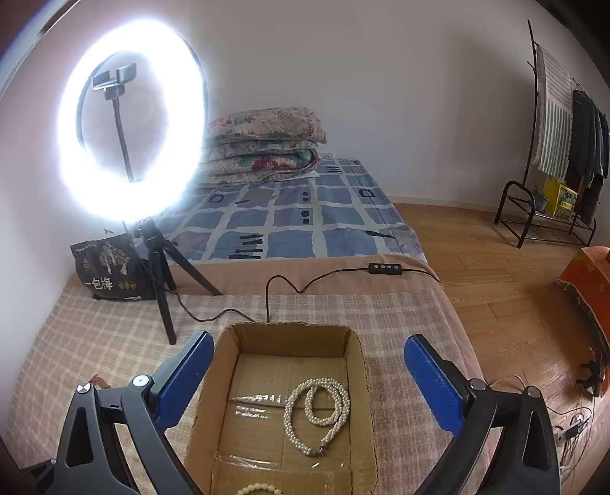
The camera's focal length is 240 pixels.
Find the depth of the point at (403, 123).
1: 216 cm 2: 36 cm 3: 66 cm 4: 119 cm
4
Can you tell how far the point at (196, 106) is from the camera?
1: 17 cm 2: 10 cm
1
Depth-wise, which is further back, the point at (471, 138) or the point at (432, 385)?
1: the point at (471, 138) 2: the point at (432, 385)
1
If I'm looking through this camera, how far away is the point at (122, 267)?
1: 36 cm 2: 53 cm 3: 25 cm 4: 78 cm
1
Figure out whether the point at (308, 104) or the point at (132, 354) is nearer the camera.
1: the point at (308, 104) 2: the point at (132, 354)
2
